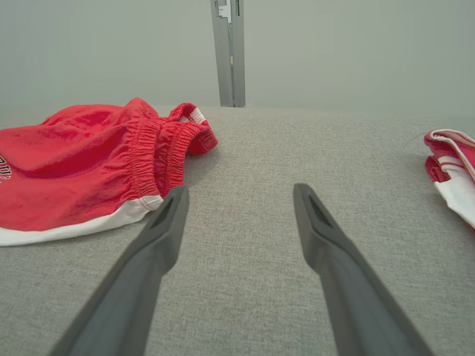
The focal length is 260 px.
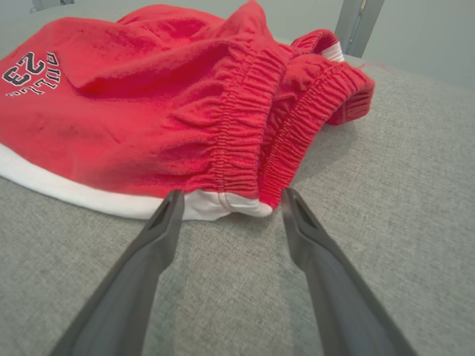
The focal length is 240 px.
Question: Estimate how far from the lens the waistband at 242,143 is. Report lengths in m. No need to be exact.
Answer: 0.10

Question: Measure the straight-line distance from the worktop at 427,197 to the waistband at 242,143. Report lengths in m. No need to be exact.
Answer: 0.11

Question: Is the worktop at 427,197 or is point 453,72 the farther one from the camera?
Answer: point 453,72

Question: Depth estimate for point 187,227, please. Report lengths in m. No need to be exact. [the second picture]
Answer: 0.12

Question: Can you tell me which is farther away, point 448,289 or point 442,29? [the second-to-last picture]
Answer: point 442,29

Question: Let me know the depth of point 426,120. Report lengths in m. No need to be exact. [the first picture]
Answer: 0.39

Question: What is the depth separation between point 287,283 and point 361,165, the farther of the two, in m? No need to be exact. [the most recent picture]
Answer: 0.04

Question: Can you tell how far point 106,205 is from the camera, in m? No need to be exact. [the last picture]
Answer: 0.13

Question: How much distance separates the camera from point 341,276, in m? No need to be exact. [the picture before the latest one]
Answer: 0.07

